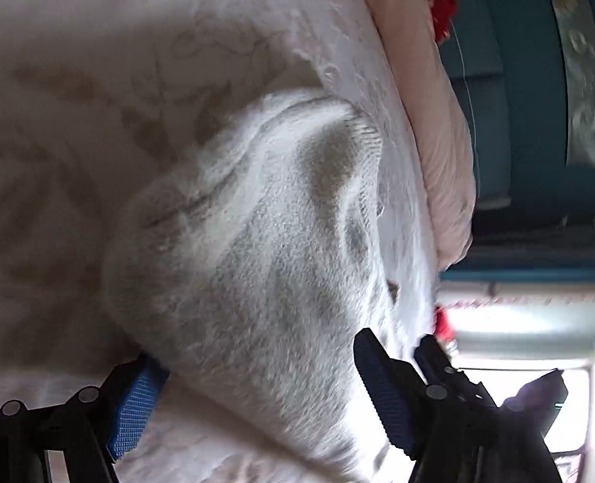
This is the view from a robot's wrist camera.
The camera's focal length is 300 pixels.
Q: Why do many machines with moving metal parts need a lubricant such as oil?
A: It reduces friction and wear between the parts as they rub together.
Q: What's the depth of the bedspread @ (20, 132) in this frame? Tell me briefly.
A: From the viewpoint of this photo, the bedspread @ (20, 132) is 5 centimetres away.
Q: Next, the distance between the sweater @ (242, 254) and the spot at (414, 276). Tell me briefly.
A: The sweater @ (242, 254) and the spot at (414, 276) sit about 68 centimetres from each other.
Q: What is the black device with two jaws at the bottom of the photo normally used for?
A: Gripping and picking up objects
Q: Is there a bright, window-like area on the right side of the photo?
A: Yes, at the lower right
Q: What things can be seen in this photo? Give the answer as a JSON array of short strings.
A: ["light grey fuzzy garment", "patterned pale bedding", "pink padded fabric", "black gripper jaws with blue pads", "thin white cord", "bright window-like area"]
